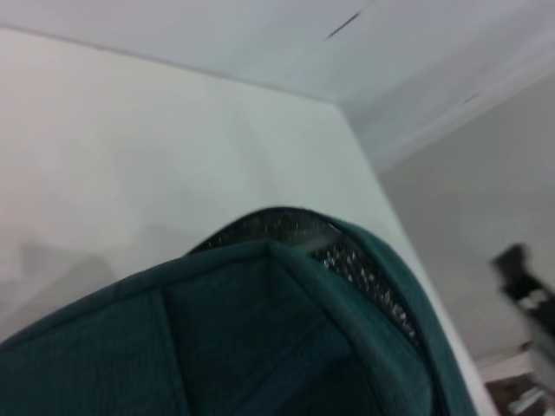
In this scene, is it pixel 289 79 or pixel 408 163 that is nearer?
pixel 289 79

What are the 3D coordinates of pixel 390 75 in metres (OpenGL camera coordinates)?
(0.191, 0.217, -0.854)

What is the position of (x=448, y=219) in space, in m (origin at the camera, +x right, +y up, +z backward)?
(0.537, -0.028, -1.614)

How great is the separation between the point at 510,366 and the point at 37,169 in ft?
5.323

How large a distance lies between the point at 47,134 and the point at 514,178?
1.401 metres

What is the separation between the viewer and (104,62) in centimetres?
46.3

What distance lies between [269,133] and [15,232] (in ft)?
1.227

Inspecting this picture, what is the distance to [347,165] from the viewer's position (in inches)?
31.89

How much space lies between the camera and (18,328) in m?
0.304

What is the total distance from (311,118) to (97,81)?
38.6cm

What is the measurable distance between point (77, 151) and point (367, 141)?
903 millimetres

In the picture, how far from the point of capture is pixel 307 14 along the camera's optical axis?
55.7 cm

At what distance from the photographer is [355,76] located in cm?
79.3

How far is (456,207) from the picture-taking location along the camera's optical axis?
5.228ft

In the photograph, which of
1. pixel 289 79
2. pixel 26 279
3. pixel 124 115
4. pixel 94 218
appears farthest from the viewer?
pixel 289 79

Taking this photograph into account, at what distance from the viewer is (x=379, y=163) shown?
5.001 ft

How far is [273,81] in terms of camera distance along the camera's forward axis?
0.687 metres

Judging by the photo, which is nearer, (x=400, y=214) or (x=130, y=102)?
(x=130, y=102)

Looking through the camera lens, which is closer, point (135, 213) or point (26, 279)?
point (26, 279)

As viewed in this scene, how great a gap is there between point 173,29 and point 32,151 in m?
0.186

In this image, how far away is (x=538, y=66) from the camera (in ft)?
4.061

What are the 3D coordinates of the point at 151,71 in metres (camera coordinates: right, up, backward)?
(-0.116, 0.134, -0.510)

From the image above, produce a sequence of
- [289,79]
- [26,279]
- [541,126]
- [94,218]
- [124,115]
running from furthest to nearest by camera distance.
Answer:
[541,126], [289,79], [124,115], [94,218], [26,279]
